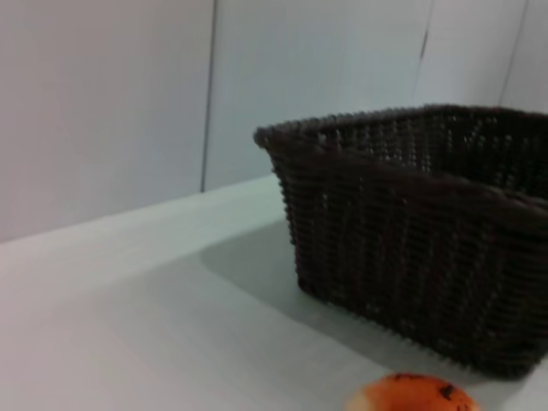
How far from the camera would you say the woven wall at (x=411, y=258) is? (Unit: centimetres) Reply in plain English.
The woven wall at (x=411, y=258) appears at a camera distance of 32.2 centimetres.

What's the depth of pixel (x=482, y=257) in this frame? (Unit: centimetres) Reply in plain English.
In this image, the depth of pixel (x=482, y=257) is roughly 29.2 centimetres.

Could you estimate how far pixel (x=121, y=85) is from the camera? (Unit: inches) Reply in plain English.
The range from the camera to pixel (x=121, y=85) is 17.4 inches.

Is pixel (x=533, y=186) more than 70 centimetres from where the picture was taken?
no

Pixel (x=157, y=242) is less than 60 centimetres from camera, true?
yes

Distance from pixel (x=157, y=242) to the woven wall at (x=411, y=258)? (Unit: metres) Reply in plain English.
The distance of the woven wall at (x=411, y=258) from pixel (x=157, y=242) is about 0.225 metres.

